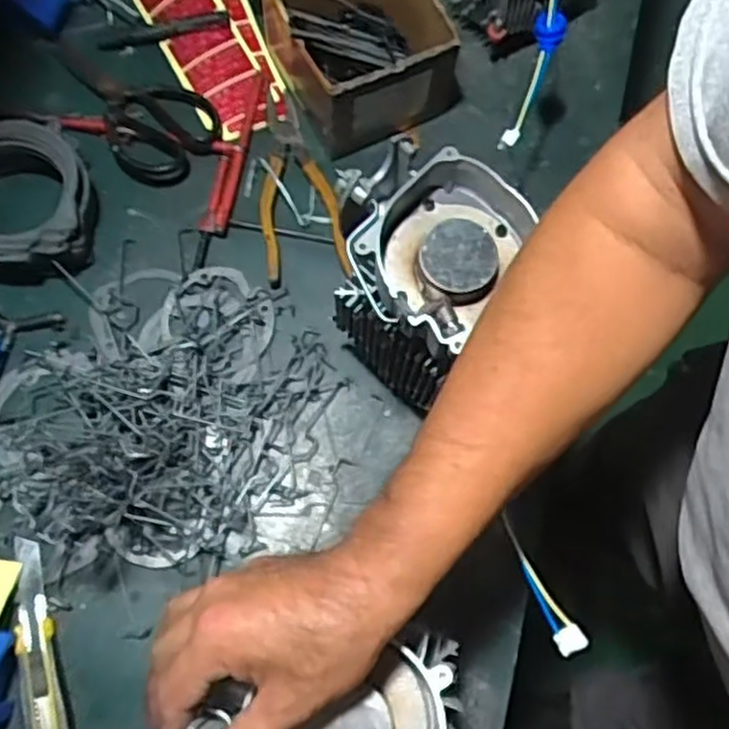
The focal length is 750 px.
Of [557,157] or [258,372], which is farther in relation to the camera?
[557,157]

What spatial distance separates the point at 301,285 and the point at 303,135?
15.4cm

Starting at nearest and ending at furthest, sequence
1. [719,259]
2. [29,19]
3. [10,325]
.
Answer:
[719,259] < [10,325] < [29,19]

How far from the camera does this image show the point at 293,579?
15.08 inches

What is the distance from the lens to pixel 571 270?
13.24 inches

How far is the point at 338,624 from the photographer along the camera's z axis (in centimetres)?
36.5

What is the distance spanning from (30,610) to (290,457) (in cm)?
23.9

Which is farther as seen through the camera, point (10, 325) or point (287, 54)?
point (287, 54)

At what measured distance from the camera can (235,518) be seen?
626mm

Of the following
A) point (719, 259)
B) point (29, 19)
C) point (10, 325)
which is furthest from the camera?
point (29, 19)

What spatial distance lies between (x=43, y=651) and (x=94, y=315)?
284 mm

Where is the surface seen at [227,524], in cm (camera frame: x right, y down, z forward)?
(-11.4, 13.3, 62.3)

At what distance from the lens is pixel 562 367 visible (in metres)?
0.346

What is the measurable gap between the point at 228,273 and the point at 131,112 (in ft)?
0.647

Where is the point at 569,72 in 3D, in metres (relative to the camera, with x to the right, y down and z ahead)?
(0.212, -0.302, 0.777)

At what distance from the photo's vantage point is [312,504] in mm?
639

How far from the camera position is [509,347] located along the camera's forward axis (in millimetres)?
352

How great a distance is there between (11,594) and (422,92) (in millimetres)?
572

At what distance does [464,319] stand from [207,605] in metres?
0.248

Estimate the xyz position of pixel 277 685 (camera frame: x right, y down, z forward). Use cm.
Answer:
(-4.3, 15.8, 36.9)

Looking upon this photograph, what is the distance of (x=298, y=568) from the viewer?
38.9cm

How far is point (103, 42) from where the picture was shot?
29.86 inches
